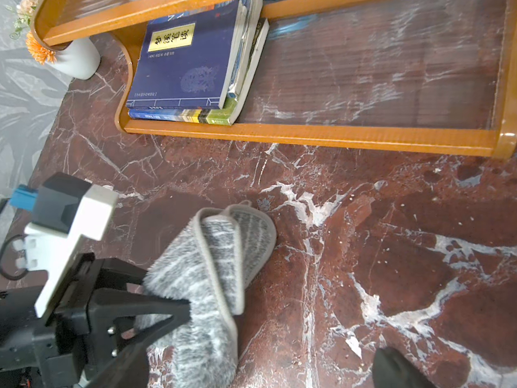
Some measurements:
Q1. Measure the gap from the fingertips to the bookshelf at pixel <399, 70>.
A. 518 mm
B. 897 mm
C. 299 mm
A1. C.

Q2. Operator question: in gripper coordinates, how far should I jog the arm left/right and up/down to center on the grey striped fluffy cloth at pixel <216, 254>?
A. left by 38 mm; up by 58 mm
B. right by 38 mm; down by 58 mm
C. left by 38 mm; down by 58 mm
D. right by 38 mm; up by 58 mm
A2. C.

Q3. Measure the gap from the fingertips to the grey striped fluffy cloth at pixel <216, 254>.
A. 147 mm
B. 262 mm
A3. A.

